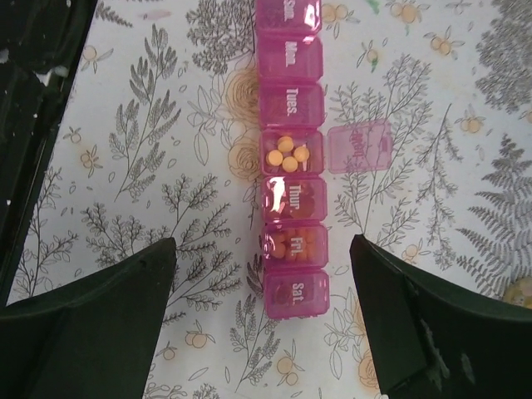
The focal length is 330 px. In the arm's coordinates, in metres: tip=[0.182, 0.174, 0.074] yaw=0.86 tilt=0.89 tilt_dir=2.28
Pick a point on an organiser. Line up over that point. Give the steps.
Organiser: at (288, 24)
Spot straight below the gripper: (245, 232)
Gap right in the picture ≈ 0.021 m
Gap up in the picture ≈ 0.125 m
Picture right, in the arm's axes = (cos(yaw), sin(yaw)) = (cos(0.86), sin(0.86)) = (0.652, 0.758)
Picture up, in the arm's axes = (-sin(yaw), cos(yaw)) = (-0.758, 0.652)
Move = gap right * picture right + gap up * picture up = 0.021 * (0.652, 0.758) + 0.125 * (-0.758, 0.652) = (-0.081, 0.097) m
New position = tip + move = (0.182, 0.174) + (-0.081, 0.097) = (0.101, 0.271) m
Distance to move = sqrt((-0.081)^2 + 0.097^2) = 0.126 m
Lined up already (within 0.02 m)? 0.126 >= 0.02, so no
